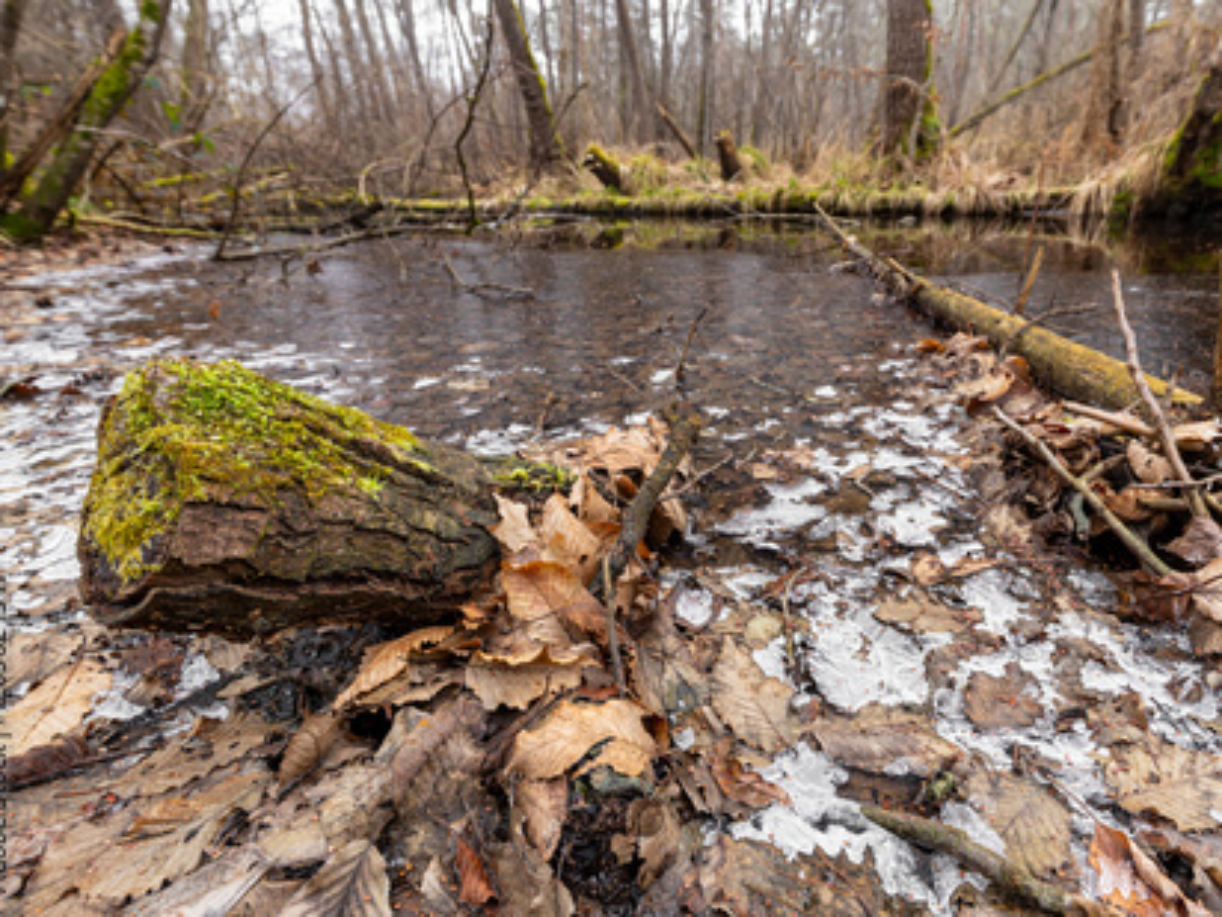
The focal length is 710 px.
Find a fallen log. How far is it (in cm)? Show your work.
Pixel: (271, 508)
Edge pixels: (90, 488), (493, 541)
Apparent size = sqrt((493 - 90)**2 + (541 - 488)**2) = 406 px
Physical size ~ 33.9 cm
Depth = focal length * physical size / apparent size = 710 * 33.9 / 406 = 59.3 cm
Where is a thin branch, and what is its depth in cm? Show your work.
Pixel: (1152, 399)
Edge pixels: (1110, 268), (1196, 514)
Apparent size = sqrt((1196 - 1110)**2 + (514 - 268)**2) = 261 px
Physical size ~ 31.8 cm
Depth = focal length * physical size / apparent size = 710 * 31.8 / 261 = 86.5 cm
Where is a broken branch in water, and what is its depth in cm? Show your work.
Pixel: (639, 523)
Edge pixels: (615, 681), (683, 411)
Apparent size = sqrt((683 - 615)**2 + (681 - 411)**2) = 278 px
Physical size ~ 30.9 cm
Depth = focal length * physical size / apparent size = 710 * 30.9 / 278 = 78.9 cm
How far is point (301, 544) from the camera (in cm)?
58.7
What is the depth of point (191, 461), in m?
0.552
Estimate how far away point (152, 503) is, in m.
0.540
